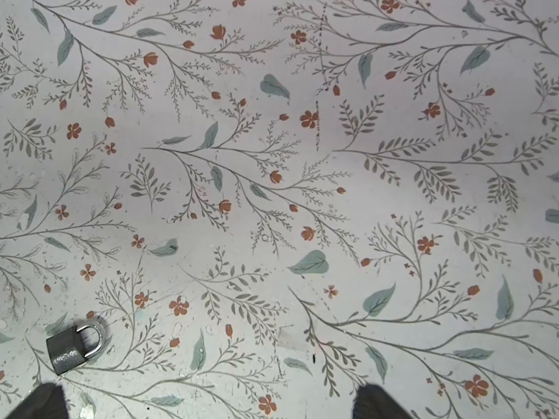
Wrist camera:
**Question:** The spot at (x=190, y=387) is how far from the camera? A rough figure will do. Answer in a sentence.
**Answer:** The spot at (x=190, y=387) has a depth from the camera of 31 cm.

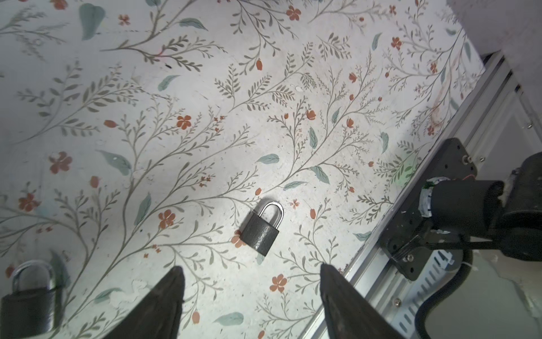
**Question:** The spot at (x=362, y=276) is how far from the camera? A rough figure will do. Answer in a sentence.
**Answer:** The spot at (x=362, y=276) has a depth from the camera of 23 cm.

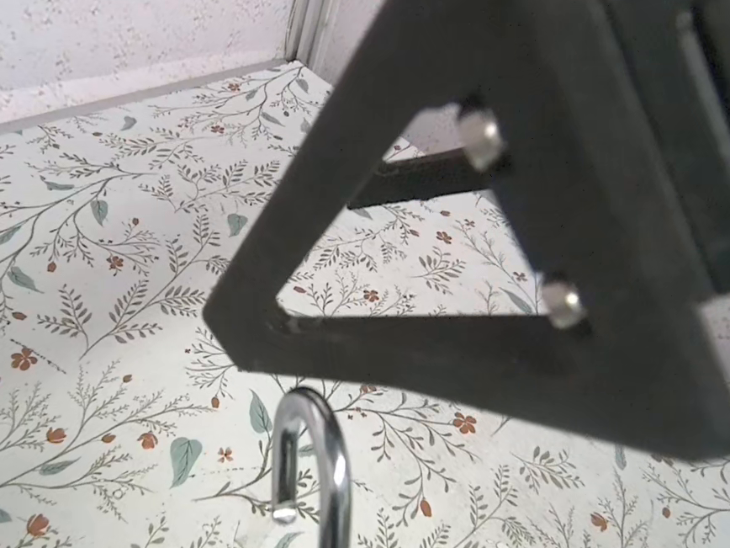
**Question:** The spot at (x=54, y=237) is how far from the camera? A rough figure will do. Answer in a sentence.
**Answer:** The spot at (x=54, y=237) has a depth from the camera of 42 cm.

